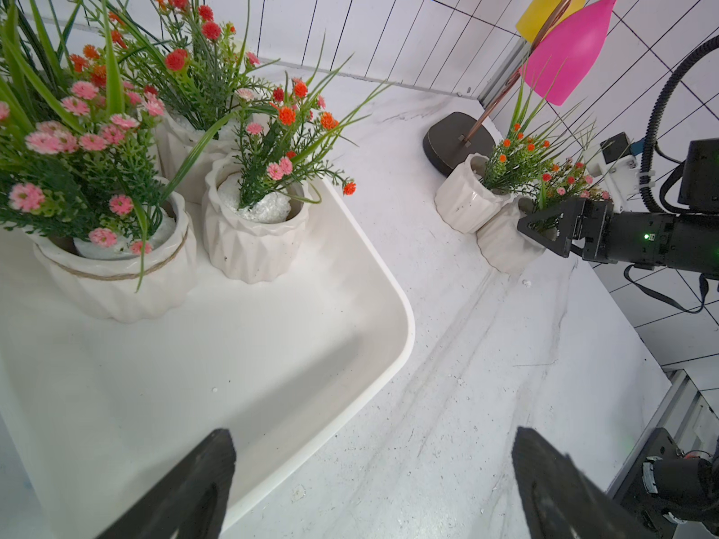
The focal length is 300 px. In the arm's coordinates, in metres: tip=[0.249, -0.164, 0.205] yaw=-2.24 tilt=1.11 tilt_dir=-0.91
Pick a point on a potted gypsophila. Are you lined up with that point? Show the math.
Potted gypsophila: at (260, 189)
Going straight down, the gripper lands at: (282, 462)
Gap right in the image ≈ -0.051 m
Gap up in the image ≈ 0.158 m
Image right, in the arm's axes = (cos(yaw), sin(yaw)) = (cos(-2.24), sin(-2.24)) = (-0.620, -0.784)
Image up, in the arm's axes = (-sin(yaw), cos(yaw)) = (0.784, -0.620)
Move = gap right · image right + gap up · image up = -0.051 · (-0.620, -0.784) + 0.158 · (0.784, -0.620) = (0.155, -0.058) m
New position = tip + move = (0.249, -0.164) + (0.155, -0.058) = (0.404, -0.222) m
Distance to move = √(0.155² + (-0.058)²) = 0.165 m
Lined up (within 0.02 m)? 0.165 ≥ 0.02, so no
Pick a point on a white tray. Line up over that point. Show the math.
White tray: at (108, 399)
Going straight down, the gripper lands at: (282, 462)
Gap right in the image ≈ -0.115 m
Gap up in the image ≈ 0.035 m
Image right, in the arm's axes = (cos(yaw), sin(yaw)) = (cos(-2.24), sin(-2.24)) = (-0.620, -0.784)
Image up, in the arm's axes = (-sin(yaw), cos(yaw)) = (0.784, -0.620)
Move = gap right · image right + gap up · image up = -0.115 · (-0.620, -0.784) + 0.035 · (0.784, -0.620) = (0.099, 0.068) m
New position = tip + move = (0.249, -0.164) + (0.099, 0.068) = (0.348, -0.096) m
Distance to move = √(0.099² + 0.068²) = 0.120 m
Lined up before the move (within 0.02 m)? 0.120 ≥ 0.02, so no
